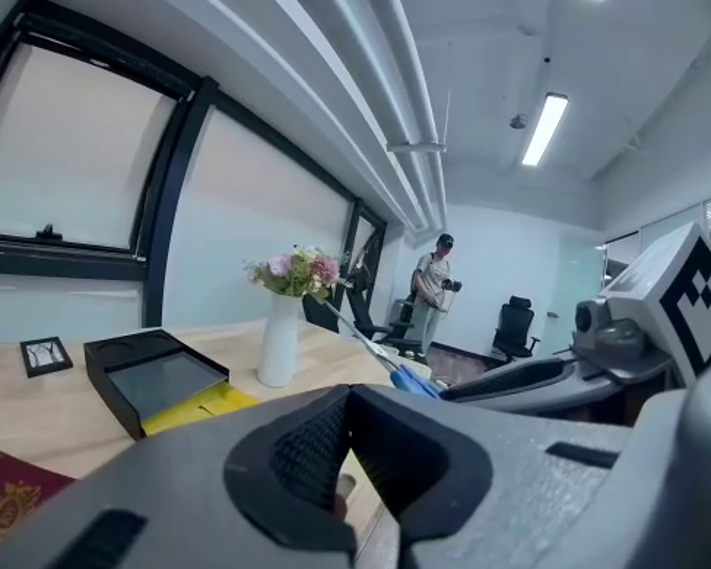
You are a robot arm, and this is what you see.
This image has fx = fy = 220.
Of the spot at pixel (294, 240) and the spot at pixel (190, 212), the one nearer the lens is the spot at pixel (190, 212).
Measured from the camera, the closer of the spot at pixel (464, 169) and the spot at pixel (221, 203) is the spot at pixel (221, 203).
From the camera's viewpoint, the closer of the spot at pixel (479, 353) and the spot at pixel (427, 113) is the spot at pixel (427, 113).
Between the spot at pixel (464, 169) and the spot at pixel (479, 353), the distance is 3.2 m.
